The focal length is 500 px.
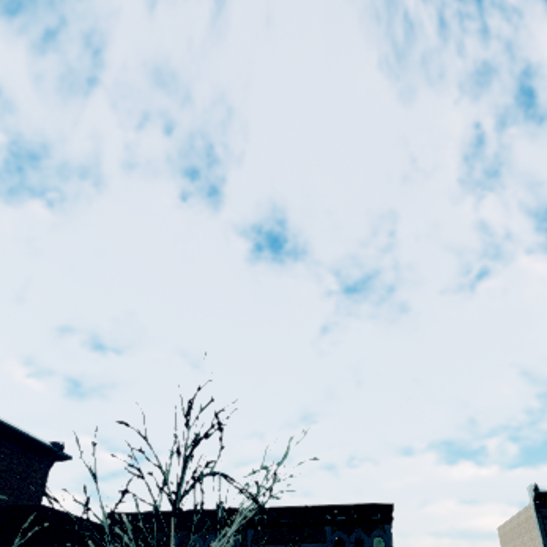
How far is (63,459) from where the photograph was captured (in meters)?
23.4

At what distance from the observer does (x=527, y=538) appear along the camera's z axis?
30812 mm

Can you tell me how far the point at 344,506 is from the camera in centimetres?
2512

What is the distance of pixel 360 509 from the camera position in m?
25.1

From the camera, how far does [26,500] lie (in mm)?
21329

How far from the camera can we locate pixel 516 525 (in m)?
33.1
